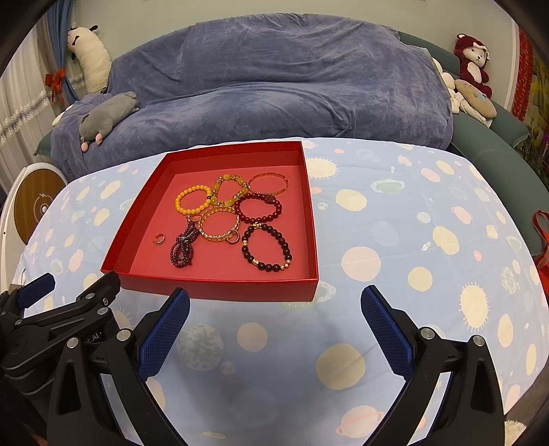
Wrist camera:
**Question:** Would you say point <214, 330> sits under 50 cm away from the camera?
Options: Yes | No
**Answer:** Yes

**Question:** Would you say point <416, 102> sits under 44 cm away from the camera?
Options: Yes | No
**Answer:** No

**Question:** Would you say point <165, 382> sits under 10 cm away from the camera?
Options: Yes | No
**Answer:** No

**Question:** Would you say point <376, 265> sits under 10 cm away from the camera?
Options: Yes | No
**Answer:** No

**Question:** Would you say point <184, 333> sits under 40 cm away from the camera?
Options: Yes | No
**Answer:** Yes

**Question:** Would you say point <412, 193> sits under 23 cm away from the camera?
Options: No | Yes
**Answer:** No

